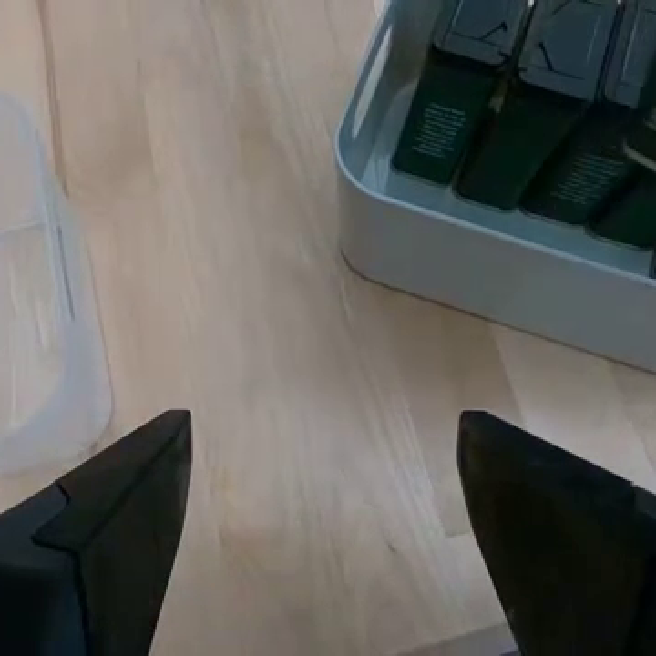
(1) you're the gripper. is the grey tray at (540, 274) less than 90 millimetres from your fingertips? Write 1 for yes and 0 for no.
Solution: 0
